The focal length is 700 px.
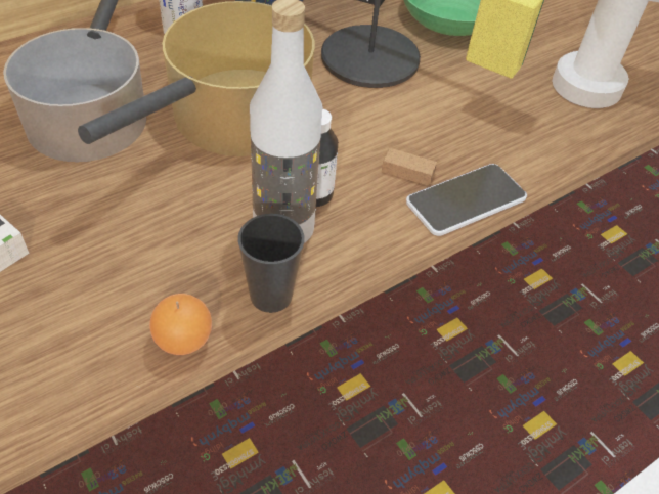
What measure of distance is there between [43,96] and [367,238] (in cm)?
51.4

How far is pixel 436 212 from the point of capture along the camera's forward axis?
2.903 feet

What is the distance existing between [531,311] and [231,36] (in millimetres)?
1053

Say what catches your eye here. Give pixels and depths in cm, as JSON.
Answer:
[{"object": "sponge", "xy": [504, 27], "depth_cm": 90.1}, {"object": "phone", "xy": [466, 198], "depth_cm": 90.3}, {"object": "bottle", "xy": [286, 126], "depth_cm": 69.6}, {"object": "cup", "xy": [271, 247], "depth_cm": 77.0}]

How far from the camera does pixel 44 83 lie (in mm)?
973

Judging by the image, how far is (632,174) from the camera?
205.7cm

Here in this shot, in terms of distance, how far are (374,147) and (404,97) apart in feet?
0.412

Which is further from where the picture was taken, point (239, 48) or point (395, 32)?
point (395, 32)

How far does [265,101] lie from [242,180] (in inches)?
9.13

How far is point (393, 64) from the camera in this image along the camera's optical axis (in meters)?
1.072

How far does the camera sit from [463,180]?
92.5 centimetres

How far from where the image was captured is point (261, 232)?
29.60 inches

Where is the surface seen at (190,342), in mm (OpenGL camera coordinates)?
(-141, -97, -704)

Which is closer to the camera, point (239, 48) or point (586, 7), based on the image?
point (239, 48)

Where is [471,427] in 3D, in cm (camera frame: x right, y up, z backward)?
(30.3, -38.5, -150.6)

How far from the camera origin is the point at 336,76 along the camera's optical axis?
1061 millimetres

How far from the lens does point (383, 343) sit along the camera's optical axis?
1.627 metres
